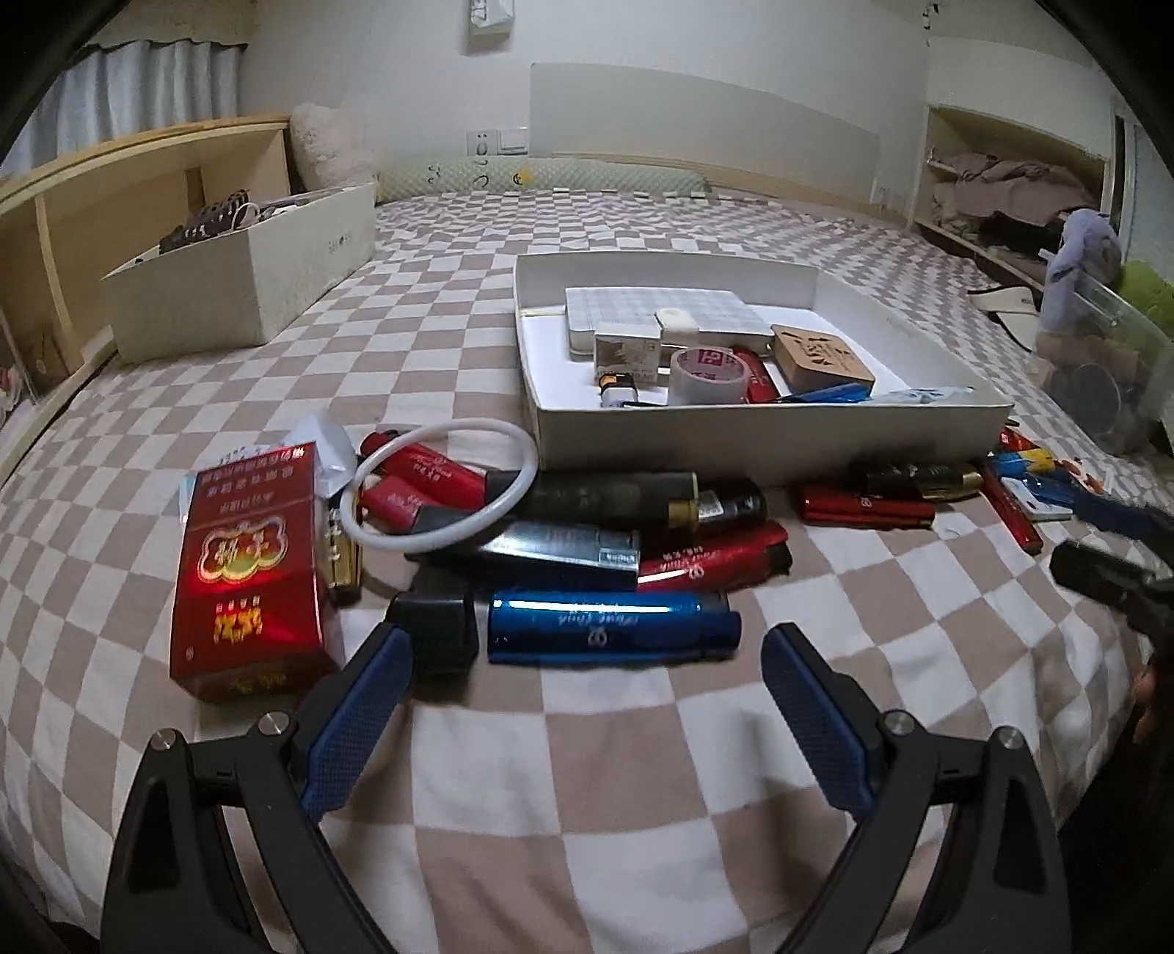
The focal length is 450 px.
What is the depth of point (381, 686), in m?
0.090
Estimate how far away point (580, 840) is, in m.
0.091
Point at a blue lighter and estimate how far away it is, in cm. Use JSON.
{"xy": [532, 627], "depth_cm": 13.2}
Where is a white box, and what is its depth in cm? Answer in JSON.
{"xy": [221, 293], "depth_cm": 28.0}
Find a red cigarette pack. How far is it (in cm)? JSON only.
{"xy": [254, 621], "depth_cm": 9.9}
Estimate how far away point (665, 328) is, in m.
0.279
